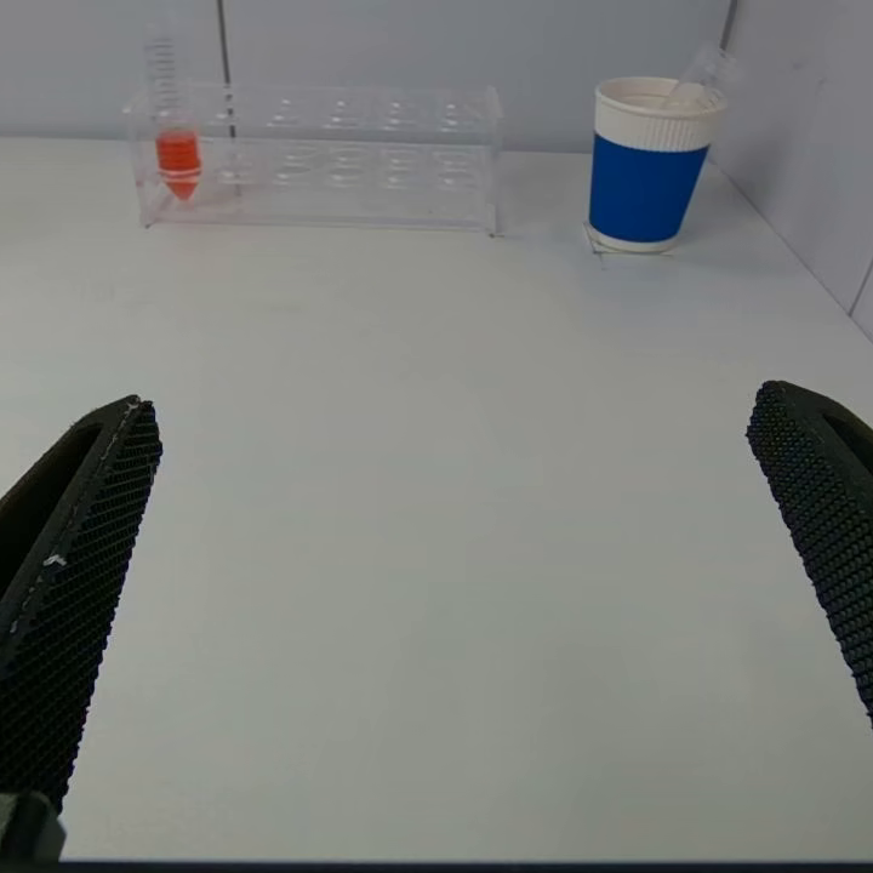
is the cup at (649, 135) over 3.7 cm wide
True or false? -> True.
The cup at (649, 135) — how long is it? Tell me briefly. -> 10.8 cm end to end.
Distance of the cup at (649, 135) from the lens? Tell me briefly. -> It's 45.2 cm away.
